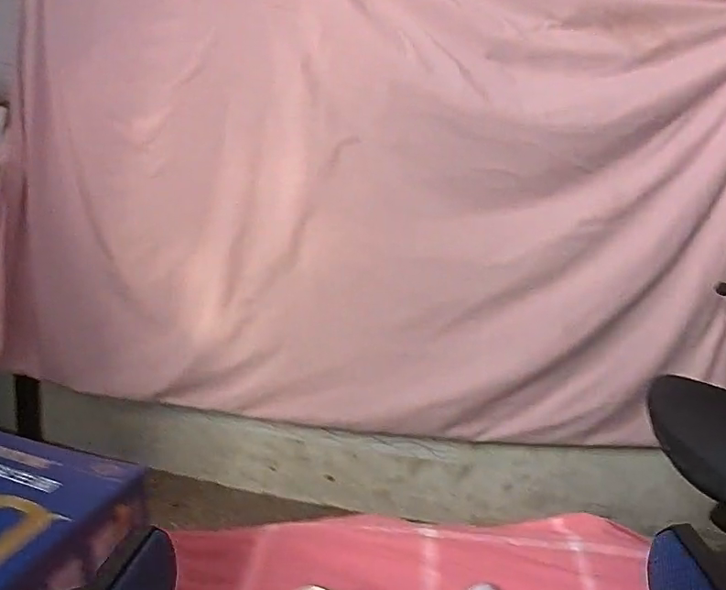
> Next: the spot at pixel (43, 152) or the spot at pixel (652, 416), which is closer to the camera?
spot at pixel (652, 416)
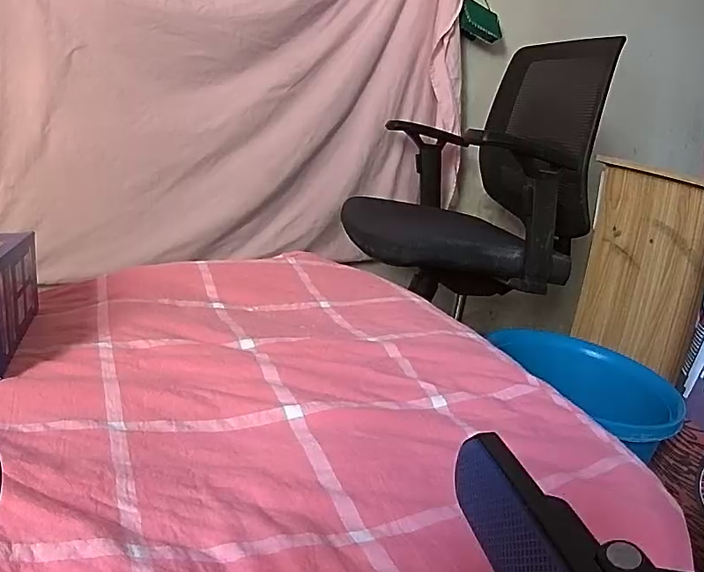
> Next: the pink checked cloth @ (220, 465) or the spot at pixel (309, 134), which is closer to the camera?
pink checked cloth @ (220, 465)
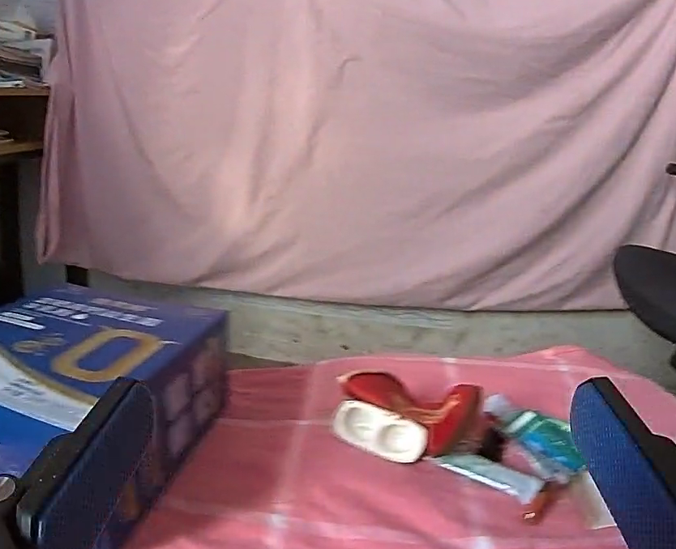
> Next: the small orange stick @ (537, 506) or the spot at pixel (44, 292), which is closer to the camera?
small orange stick @ (537, 506)
